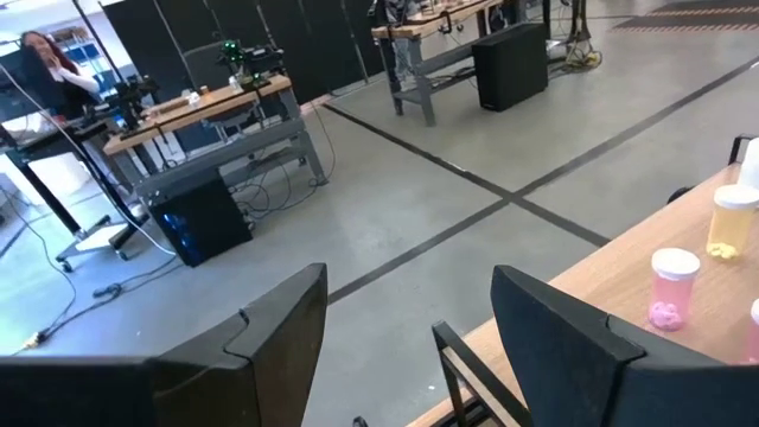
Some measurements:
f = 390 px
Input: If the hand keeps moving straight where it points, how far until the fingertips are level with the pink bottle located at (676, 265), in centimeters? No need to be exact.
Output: approx. 14 centimeters
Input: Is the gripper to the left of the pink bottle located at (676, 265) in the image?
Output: yes
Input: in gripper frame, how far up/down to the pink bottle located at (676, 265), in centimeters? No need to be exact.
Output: 6 centimeters down
